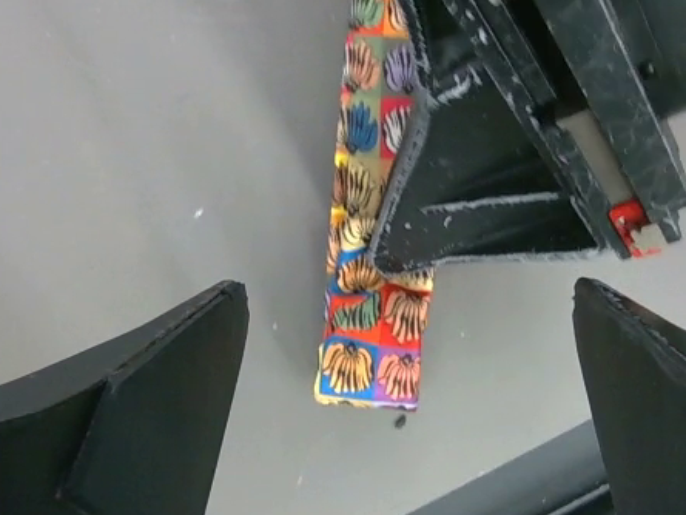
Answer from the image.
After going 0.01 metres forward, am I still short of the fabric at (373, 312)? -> Yes
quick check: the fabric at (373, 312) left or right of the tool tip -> left
